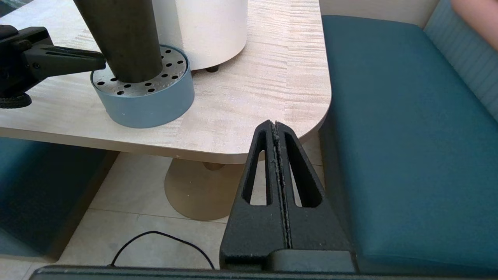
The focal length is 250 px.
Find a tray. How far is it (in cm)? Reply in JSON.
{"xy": [151, 105], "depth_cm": 29.7}
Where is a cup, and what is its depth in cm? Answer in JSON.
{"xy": [121, 38], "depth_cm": 26.0}
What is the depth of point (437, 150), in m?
0.710
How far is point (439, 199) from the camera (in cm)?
60.8
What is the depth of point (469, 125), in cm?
78.9
